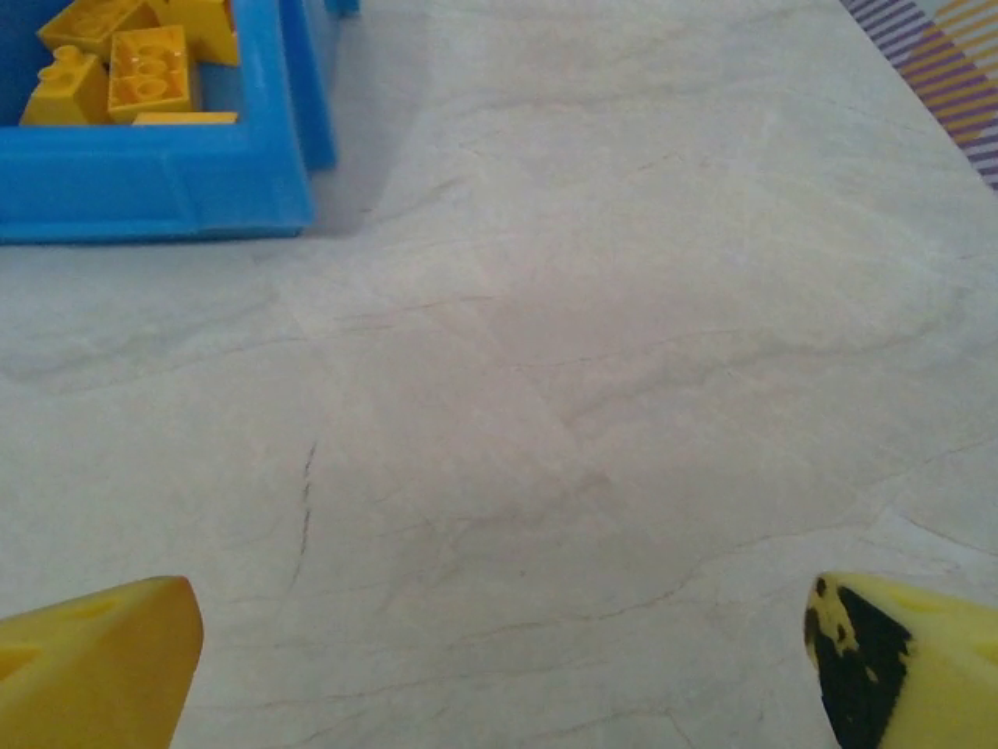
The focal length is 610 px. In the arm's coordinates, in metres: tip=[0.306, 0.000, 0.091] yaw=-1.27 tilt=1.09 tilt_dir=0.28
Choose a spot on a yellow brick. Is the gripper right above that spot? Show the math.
Yellow brick: at (70, 92)
Going straight down, the gripper lands at: (491, 695)
Error right in the image: about -0.170 m
Error up in the image: about 0.212 m
Image right, in the arm's axes = (cos(yaw), sin(yaw)) = (cos(-1.27), sin(-1.27)) = (0.296, -0.955)
Image up, in the arm's axes = (-sin(yaw), cos(yaw)) = (0.955, 0.296)
Move = error right * image right + error up * image up = -0.170 * (0.296, -0.955) + 0.212 * (0.955, 0.296) = (0.152, 0.225) m
Goal = tip + move = (0.306, 0.000) + (0.152, 0.225) = (0.458, 0.225) m
Distance to move = sqrt(0.152^2 + 0.225^2) = 0.272 m
Lined up (within 0.02 m)? 0.272 >= 0.02, so no
